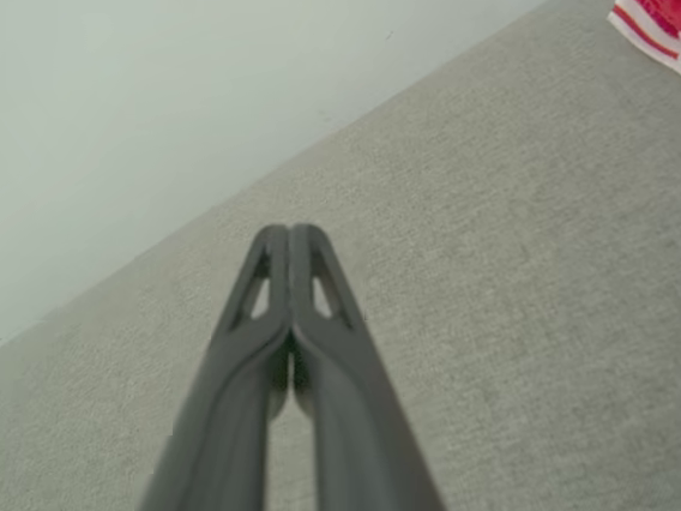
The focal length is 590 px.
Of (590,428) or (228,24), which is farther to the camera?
(228,24)

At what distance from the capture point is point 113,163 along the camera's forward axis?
27.30 inches

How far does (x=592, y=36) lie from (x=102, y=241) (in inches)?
25.45

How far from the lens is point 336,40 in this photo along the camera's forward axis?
1.983 ft

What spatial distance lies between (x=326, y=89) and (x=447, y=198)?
377 mm

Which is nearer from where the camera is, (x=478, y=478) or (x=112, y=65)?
(x=478, y=478)

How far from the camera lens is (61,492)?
0.332 m

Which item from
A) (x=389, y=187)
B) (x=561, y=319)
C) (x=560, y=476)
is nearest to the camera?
(x=560, y=476)

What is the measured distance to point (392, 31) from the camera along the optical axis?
0.601 metres

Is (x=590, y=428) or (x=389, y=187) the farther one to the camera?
(x=389, y=187)

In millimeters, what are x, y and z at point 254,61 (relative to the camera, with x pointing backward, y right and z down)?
(-618, -93, -211)

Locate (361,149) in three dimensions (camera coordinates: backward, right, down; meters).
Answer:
(-0.403, 0.014, -0.074)

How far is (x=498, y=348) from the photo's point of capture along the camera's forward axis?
22.7 centimetres

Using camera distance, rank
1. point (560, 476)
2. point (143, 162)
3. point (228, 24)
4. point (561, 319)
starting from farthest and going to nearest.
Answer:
point (143, 162)
point (228, 24)
point (561, 319)
point (560, 476)

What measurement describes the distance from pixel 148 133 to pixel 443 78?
391 millimetres

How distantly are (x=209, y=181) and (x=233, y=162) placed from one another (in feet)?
0.140

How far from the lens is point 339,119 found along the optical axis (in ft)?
2.170

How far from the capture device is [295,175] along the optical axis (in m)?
0.449

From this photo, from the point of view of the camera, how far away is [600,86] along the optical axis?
293mm

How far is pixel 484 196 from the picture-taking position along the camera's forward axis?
0.287 meters

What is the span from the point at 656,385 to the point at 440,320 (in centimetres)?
8.4

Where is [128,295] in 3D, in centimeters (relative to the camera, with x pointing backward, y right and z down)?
(-47.5, -17.5, 3.3)

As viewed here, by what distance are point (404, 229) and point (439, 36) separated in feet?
1.233
